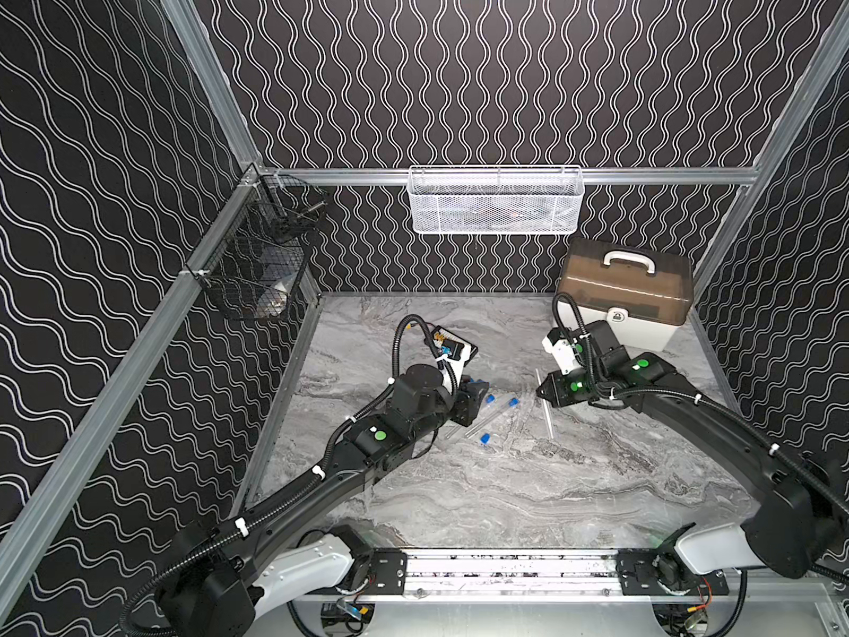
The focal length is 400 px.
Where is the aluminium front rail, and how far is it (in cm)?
(429, 575), 77.2 cm
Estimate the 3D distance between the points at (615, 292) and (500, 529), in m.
0.60
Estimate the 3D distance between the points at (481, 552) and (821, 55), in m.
1.17
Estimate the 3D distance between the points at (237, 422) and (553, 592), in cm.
75.9
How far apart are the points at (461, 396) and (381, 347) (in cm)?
50.7
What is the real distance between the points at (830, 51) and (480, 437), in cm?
103.4
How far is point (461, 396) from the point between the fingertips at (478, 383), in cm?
10.8
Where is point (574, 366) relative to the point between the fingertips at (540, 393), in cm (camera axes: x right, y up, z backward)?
4.9, 6.2, 8.7
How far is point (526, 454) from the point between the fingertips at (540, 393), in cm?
18.1
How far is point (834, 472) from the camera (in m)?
0.43
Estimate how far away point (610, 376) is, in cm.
59.8
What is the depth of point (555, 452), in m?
0.92
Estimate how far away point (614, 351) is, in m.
0.64
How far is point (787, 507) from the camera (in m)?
0.41
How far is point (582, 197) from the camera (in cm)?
87.5
